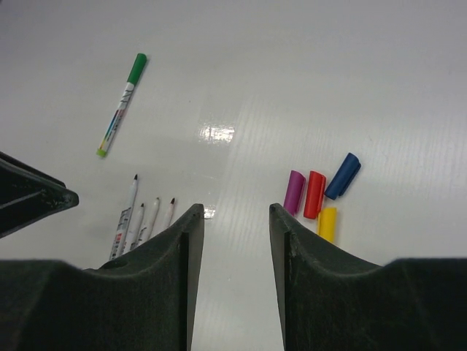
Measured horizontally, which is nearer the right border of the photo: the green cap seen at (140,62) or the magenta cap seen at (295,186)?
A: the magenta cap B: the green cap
A: the magenta cap
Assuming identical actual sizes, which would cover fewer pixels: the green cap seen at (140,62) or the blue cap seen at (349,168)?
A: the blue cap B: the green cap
B: the green cap
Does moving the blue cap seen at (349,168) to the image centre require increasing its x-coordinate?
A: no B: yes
A: no
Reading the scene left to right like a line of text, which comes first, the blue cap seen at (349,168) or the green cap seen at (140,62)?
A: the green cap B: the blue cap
A: the green cap
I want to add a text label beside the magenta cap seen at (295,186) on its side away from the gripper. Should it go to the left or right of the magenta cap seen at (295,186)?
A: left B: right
B: right
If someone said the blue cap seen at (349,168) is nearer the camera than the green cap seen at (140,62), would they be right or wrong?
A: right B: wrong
A: right
